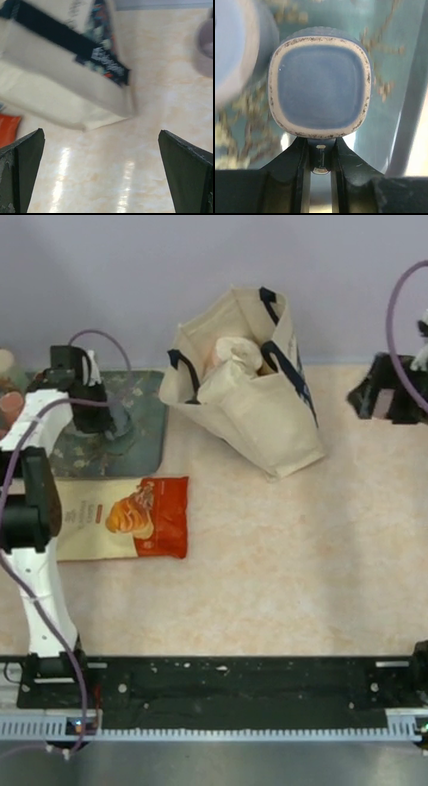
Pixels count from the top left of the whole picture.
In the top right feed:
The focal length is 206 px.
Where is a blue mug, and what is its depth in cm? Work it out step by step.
Position in the image: (320, 87)
Edges: (268, 79), (371, 86)
Size in the image = sqrt((371 - 268)^2 + (86 - 79)^2) = 103 px
Physical size: about 4.4 cm
Depth = focal length * physical size / size in the image = 206 * 4.4 / 103 = 8.8 cm
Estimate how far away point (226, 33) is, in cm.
8.0
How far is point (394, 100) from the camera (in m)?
0.210
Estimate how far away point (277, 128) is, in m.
0.193
